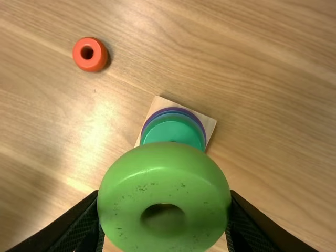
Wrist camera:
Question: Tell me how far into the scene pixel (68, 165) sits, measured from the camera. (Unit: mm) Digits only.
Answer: 288

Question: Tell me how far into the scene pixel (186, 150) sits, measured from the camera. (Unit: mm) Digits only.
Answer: 80

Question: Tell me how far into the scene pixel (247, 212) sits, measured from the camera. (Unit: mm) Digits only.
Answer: 68

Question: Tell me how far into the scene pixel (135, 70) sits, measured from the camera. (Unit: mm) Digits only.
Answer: 270

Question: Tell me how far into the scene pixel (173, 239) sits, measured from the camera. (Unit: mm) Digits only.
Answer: 85

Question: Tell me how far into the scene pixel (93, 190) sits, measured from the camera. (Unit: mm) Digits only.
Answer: 289

